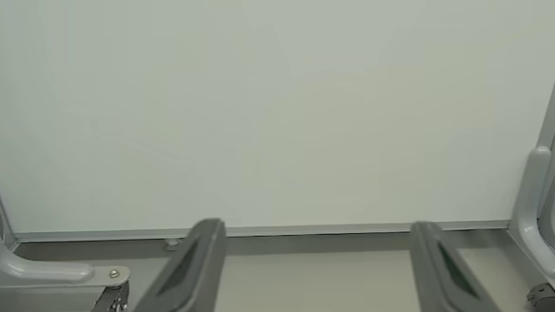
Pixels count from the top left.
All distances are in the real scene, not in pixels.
(1) Kindly provide the distance between pixel <391, 176> and pixel <133, 178>.
Solution: Best guess: 45.0 centimeters.
(2) What distance separates pixel <429, 177> from pixel <371, 61>?
Solution: Straight line: 24.4 centimeters.
(3) How far away does pixel <133, 178> sit from the point where this was shot?
Solution: Close to 80.9 centimeters.
